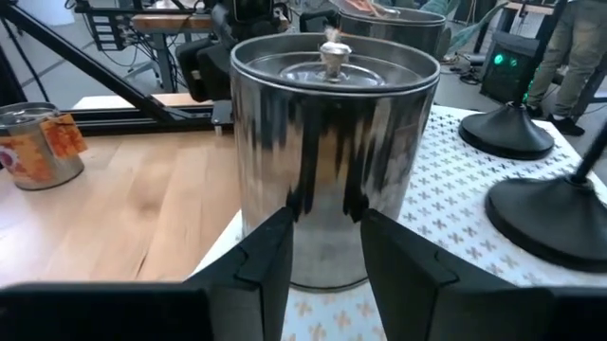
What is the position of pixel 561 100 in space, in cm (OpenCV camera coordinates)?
(211.5, -55.9, 248.3)

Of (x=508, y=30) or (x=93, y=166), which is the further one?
(x=508, y=30)

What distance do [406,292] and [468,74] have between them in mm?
4165

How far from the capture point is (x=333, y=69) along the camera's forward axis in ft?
0.358

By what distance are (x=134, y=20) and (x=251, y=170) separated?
1765 millimetres

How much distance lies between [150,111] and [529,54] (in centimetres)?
333.8

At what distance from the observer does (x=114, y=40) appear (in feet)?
5.251

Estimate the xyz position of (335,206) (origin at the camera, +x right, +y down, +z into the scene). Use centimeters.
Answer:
(1.1, 1.2, 10.2)

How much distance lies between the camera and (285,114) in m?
0.089

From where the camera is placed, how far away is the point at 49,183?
0.389m

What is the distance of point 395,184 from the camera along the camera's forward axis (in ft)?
0.344

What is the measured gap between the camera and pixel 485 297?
0.148 feet

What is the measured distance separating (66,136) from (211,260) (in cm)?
35.6

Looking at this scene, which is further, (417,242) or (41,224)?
(41,224)

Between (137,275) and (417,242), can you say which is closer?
(417,242)

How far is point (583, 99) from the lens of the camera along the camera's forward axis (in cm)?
245.1

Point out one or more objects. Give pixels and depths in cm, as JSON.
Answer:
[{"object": "lidded steel canister", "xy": [324, 152], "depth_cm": 9.2}]

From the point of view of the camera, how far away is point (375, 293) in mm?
92
